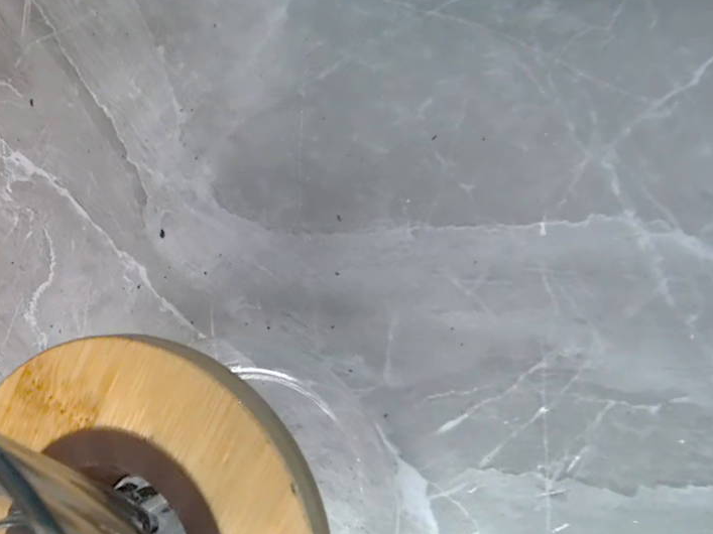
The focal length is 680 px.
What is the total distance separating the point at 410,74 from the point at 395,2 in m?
0.025

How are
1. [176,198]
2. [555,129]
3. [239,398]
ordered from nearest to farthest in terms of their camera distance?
1. [239,398]
2. [555,129]
3. [176,198]

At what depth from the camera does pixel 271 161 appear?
0.268 metres

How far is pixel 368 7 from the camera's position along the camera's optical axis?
0.264 m

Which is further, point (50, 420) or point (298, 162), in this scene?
point (298, 162)

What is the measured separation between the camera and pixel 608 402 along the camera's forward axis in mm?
244

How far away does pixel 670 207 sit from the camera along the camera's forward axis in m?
0.244

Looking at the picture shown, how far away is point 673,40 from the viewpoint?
0.247m

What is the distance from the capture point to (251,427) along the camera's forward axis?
0.454 ft

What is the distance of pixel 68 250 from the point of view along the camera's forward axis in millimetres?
283

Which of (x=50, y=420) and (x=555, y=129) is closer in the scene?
(x=50, y=420)

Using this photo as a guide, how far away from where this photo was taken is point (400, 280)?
0.843ft

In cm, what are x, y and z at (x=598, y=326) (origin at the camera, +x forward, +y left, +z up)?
(24.6, -7.3, -1.9)

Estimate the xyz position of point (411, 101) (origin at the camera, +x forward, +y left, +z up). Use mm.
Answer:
(260, -16, 54)

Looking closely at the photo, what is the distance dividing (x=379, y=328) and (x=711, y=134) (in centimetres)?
11.0

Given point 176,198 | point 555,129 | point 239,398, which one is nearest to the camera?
point 239,398

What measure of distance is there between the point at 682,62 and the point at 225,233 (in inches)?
6.03

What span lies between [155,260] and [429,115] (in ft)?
0.381

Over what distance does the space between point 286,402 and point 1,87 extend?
0.625ft

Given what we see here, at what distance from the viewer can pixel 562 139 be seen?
0.822 feet

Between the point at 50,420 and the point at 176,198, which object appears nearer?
the point at 50,420

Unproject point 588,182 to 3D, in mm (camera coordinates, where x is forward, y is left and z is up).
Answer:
(249, -69, 24)

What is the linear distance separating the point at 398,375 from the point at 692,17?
0.436ft
